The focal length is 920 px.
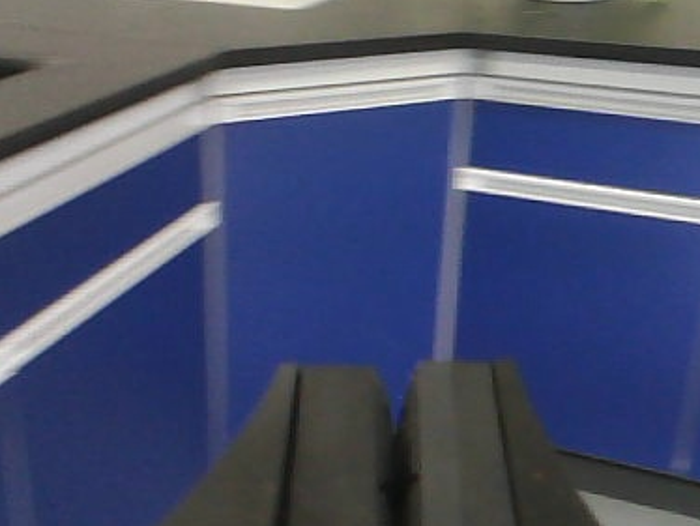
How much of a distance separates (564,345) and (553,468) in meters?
1.35

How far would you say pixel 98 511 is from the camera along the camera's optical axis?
1074 millimetres

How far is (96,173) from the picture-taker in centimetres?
96.2

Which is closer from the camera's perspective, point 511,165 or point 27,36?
point 27,36

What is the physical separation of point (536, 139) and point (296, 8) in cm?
39.6

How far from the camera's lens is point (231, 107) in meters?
1.14

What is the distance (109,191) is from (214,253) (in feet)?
0.76

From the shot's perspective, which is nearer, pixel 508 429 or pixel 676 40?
pixel 508 429

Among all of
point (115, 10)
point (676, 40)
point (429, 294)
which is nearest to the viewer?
point (676, 40)

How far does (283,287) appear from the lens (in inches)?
49.92

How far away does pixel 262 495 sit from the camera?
93 mm

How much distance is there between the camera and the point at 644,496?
5.135 feet

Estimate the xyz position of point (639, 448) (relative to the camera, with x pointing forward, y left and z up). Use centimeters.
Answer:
(145.1, -44.8, -28.6)

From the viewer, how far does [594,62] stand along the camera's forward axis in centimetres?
121.0

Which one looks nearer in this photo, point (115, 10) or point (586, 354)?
point (115, 10)

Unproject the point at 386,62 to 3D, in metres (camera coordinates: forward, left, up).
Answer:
(1.198, -0.047, 0.262)

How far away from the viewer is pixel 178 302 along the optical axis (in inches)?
45.34

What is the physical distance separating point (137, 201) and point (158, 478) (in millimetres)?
361

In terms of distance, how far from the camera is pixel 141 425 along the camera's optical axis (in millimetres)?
1122

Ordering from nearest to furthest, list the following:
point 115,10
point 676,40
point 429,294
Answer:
point 676,40 → point 115,10 → point 429,294

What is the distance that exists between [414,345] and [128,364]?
0.50m

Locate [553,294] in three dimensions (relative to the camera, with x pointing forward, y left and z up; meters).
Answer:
(1.381, -0.302, -0.048)

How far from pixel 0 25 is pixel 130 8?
0.606 feet
